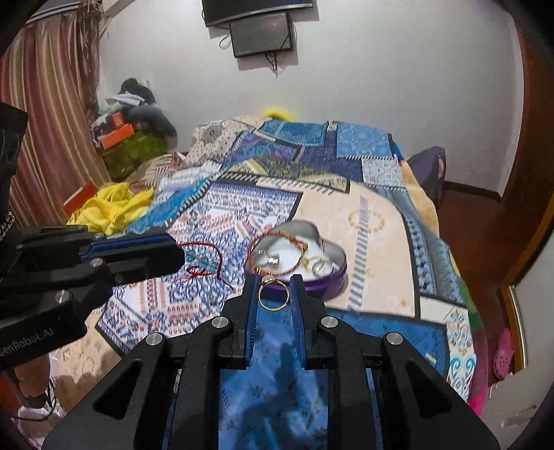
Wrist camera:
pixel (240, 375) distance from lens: 149 millimetres.
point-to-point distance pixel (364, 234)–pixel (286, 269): 119 millimetres.
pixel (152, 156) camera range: 1540 millimetres.
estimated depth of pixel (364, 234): 257 millimetres.
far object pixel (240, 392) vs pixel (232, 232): Pixel (232, 232).
